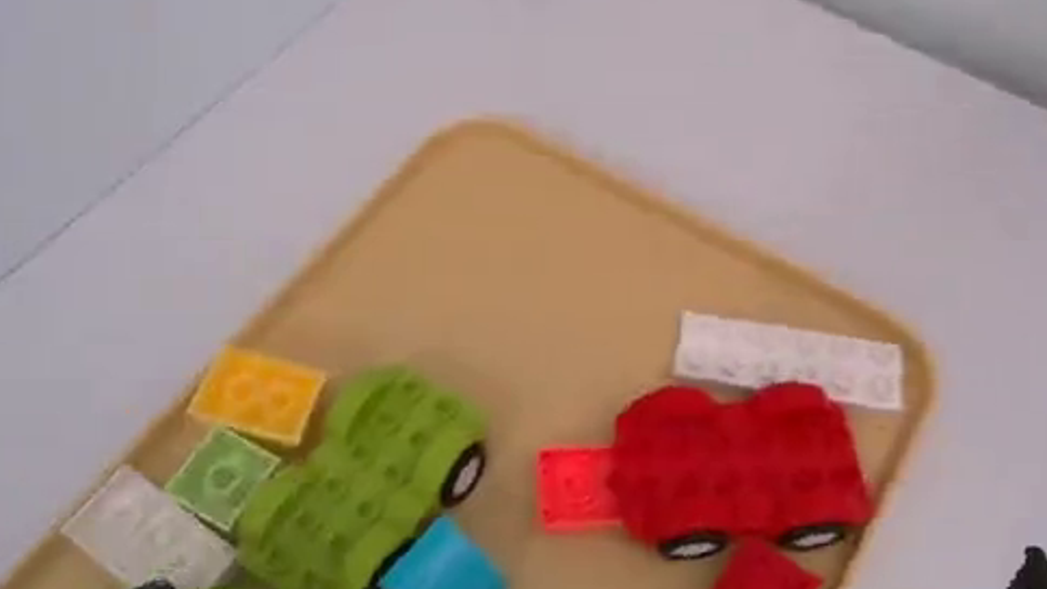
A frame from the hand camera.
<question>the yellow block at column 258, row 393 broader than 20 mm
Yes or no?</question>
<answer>Yes.</answer>
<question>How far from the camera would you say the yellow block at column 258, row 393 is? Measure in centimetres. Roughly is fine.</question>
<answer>34 cm.</answer>
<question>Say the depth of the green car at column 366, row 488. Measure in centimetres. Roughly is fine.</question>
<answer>31 cm.</answer>
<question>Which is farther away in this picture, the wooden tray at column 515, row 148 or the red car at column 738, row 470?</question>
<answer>The wooden tray.</answer>
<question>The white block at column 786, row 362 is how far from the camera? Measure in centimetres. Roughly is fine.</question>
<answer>36 cm.</answer>
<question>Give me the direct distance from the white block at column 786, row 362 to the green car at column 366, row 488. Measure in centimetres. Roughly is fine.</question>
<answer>18 cm.</answer>
